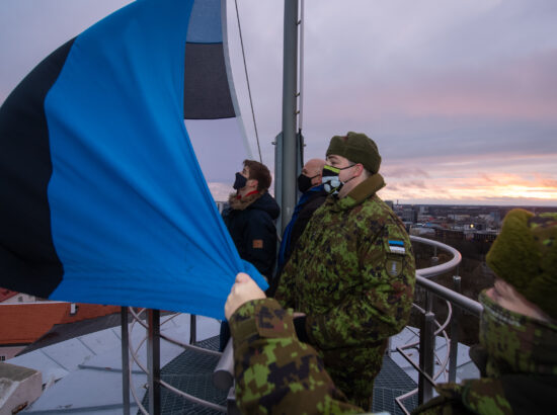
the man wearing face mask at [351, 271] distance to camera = 4.6 ft
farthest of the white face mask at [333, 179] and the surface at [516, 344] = the white face mask at [333, 179]
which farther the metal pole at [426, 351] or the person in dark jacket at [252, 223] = the person in dark jacket
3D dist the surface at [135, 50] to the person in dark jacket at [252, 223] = 3.7 ft
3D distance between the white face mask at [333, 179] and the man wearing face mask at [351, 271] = 1.5 ft
